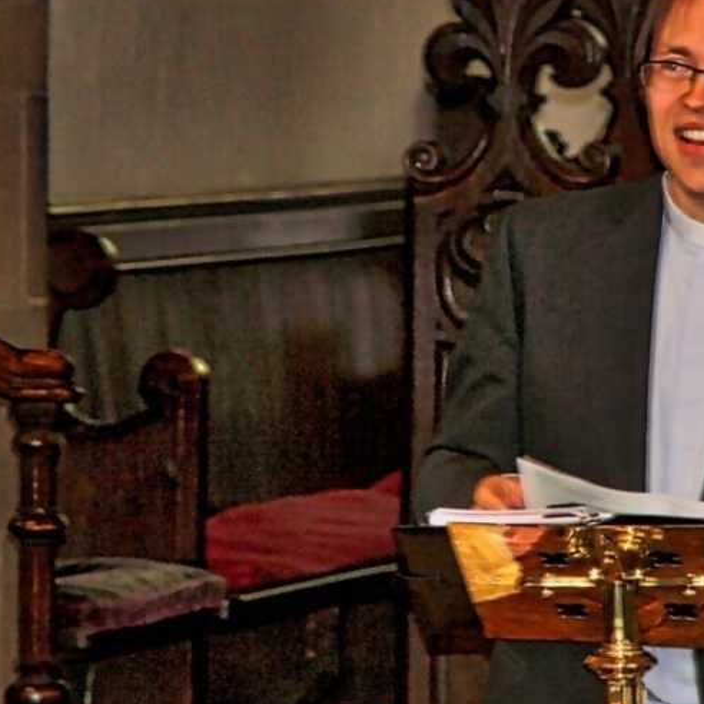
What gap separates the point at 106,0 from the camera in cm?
1433

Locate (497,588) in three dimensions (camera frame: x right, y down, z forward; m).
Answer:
(0.16, 0.26, 6.54)

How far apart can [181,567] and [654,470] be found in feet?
15.4

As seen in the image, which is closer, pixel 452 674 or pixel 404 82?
pixel 452 674

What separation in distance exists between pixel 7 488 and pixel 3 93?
2.39 ft

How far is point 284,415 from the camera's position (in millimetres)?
14814

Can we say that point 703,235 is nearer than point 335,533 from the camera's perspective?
Yes

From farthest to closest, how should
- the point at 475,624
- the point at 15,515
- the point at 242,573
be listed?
the point at 242,573 → the point at 15,515 → the point at 475,624

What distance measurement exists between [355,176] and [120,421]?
3.43m

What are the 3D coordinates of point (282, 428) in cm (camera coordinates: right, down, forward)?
(-17, 19, 1480)

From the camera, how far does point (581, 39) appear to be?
10.3 meters

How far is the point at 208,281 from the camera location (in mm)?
14532

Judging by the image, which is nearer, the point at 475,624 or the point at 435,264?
the point at 475,624

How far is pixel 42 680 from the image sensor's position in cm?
971

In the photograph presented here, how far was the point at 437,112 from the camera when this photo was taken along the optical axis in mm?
15689

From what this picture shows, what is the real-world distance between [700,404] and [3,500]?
388 cm

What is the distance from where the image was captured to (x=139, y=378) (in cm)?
1276

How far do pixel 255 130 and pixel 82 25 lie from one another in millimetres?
921

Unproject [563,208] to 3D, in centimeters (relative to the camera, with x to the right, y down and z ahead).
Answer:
(27, -18, 755)

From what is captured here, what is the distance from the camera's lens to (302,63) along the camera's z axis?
49.9ft

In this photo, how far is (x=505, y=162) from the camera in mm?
10286

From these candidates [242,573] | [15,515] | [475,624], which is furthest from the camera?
[242,573]

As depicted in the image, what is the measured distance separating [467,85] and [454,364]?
2.78 meters
